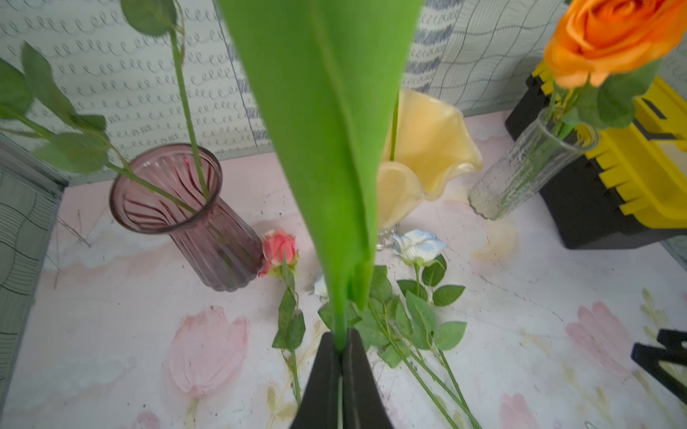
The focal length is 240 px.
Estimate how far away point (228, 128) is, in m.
0.501
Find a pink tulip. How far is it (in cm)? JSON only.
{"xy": [208, 347], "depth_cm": 35.2}
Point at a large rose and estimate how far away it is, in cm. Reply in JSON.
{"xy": [612, 36], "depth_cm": 15.8}
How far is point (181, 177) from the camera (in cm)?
26.0
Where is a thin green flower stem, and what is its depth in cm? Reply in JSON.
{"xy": [375, 315], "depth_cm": 36.6}
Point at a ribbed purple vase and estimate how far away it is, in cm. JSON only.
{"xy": [220, 245], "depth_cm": 29.3}
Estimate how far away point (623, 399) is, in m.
0.354
